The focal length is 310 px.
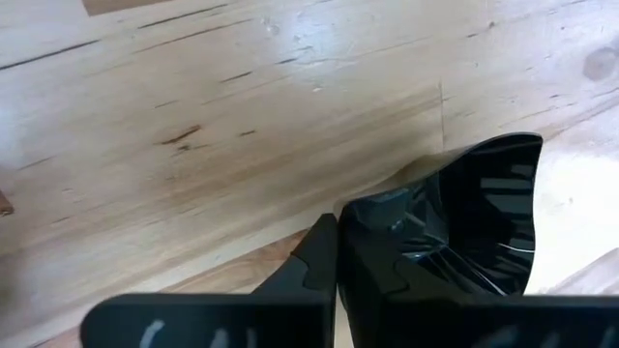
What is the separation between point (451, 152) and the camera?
0.144m

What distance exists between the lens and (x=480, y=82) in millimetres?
137

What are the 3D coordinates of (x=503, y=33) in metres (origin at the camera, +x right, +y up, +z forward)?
(0.082, 0.061, 0.133)

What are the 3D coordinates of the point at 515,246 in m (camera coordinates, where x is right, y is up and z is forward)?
(0.089, -0.031, 0.136)

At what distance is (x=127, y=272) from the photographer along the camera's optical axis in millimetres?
104

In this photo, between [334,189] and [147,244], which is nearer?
[147,244]

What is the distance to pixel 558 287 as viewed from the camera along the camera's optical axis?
0.234 metres

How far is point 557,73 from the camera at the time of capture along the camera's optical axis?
155mm

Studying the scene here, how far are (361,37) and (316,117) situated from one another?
0.104 feet

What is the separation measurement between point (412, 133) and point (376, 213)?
0.130 ft

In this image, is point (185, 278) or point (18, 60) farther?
point (185, 278)

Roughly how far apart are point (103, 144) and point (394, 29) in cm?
10.3

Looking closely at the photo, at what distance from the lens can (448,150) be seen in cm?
14.3

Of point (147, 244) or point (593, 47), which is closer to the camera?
point (147, 244)

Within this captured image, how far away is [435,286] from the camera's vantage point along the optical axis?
6.1 centimetres

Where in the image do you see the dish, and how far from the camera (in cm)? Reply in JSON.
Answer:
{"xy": [388, 202], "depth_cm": 11.8}

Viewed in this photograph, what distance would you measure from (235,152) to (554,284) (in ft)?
0.840

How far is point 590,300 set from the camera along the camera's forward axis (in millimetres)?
36
